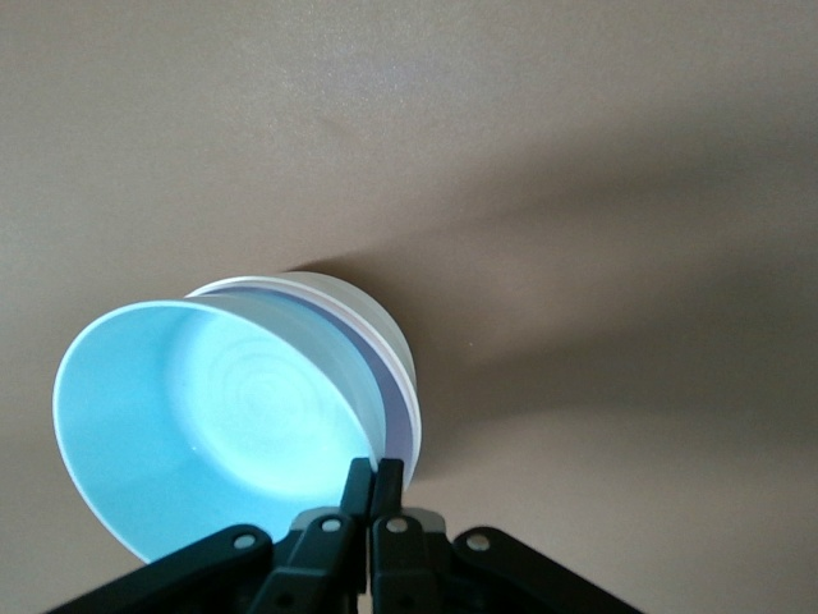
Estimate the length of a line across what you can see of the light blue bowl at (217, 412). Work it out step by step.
True size ≈ 11.2 cm
Opposite edges: (61, 446), (380, 392)
Apparent size = sqrt((380 - 61)^2 + (446 - 392)^2) = 324 px
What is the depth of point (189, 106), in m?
0.214
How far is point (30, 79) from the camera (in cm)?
22.4
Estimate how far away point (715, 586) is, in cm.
24.3
